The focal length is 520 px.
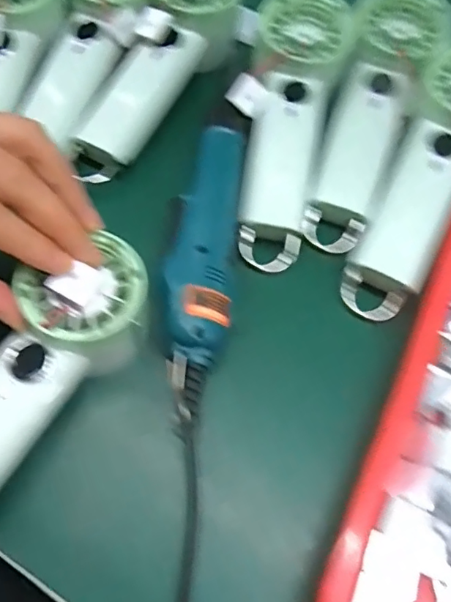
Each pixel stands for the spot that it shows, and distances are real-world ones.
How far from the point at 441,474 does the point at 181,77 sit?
299mm

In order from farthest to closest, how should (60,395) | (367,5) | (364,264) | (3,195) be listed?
(367,5), (364,264), (60,395), (3,195)

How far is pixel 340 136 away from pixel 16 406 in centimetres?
26.2

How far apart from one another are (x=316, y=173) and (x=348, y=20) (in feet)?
0.364

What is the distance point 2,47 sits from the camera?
0.344m

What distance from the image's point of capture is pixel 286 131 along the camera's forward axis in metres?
0.348

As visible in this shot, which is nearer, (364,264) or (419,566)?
(419,566)

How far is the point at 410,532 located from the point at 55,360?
0.646ft

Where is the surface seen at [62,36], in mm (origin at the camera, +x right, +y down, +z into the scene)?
(-117, -189, 360)

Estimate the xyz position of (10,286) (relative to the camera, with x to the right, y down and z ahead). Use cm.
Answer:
(-10.8, -0.7, 25.3)

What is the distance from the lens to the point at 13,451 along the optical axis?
0.240 m

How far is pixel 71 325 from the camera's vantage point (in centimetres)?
25.4

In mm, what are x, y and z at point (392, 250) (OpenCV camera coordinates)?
(101, -32, 328)

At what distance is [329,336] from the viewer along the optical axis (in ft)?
1.072

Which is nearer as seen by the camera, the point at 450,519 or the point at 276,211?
the point at 450,519

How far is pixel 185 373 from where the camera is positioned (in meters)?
0.280

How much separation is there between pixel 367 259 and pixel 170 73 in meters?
0.186

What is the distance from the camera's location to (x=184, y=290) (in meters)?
0.287

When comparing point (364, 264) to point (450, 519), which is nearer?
point (450, 519)

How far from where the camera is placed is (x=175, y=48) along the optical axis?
361 mm

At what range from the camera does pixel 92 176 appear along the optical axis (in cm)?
33.9

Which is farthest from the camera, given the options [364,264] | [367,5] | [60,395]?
[367,5]

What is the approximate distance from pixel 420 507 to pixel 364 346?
92 mm
